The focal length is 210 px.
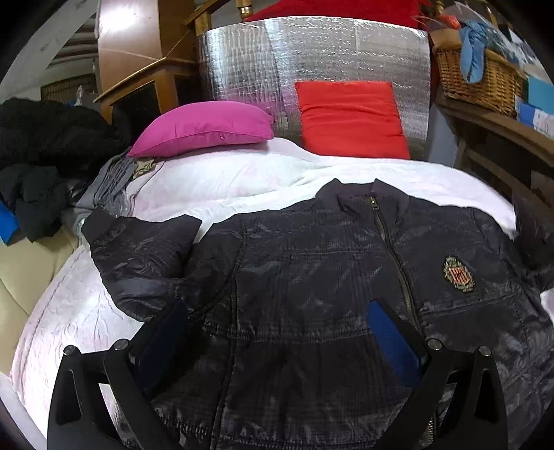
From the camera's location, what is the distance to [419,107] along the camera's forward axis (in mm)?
642

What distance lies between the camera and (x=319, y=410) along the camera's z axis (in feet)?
0.377

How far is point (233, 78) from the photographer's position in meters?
0.701

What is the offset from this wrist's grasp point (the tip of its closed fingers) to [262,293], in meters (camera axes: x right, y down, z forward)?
(-0.014, 0.022, 0.081)

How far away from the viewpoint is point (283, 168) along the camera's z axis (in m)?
0.467

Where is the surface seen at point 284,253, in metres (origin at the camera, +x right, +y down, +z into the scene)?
(0.009, 0.018, 0.250)

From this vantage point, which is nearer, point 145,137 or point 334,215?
point 334,215

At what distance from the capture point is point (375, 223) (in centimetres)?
27.4

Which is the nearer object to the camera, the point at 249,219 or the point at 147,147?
the point at 249,219

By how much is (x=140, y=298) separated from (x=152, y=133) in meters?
0.454

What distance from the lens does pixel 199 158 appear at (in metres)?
0.484

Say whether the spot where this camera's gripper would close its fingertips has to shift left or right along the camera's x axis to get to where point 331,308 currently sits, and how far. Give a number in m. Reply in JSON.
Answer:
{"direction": "right", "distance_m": 0.052}

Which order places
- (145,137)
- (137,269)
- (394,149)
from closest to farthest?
(137,269) → (145,137) → (394,149)

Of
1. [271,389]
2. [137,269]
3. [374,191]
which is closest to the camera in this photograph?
[271,389]

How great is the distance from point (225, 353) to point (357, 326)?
118mm

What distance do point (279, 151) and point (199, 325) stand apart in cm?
43.8

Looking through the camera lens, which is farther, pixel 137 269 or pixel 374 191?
pixel 374 191

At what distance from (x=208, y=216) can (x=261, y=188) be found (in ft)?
0.448

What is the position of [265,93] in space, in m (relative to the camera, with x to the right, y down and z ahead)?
(-0.048, -0.603, 0.747)

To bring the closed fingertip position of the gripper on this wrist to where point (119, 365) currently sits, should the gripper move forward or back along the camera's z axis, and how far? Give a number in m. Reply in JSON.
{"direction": "back", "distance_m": 0.079}

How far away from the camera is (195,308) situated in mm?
183

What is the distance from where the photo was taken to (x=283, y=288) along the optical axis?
214 millimetres

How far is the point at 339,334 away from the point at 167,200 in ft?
1.617

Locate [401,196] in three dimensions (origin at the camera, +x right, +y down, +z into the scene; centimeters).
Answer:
(22.1, -7.4, 32.7)

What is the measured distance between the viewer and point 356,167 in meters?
0.496

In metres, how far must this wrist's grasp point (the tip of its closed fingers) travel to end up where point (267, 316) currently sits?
0.073

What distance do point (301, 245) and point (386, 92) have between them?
2.614ft
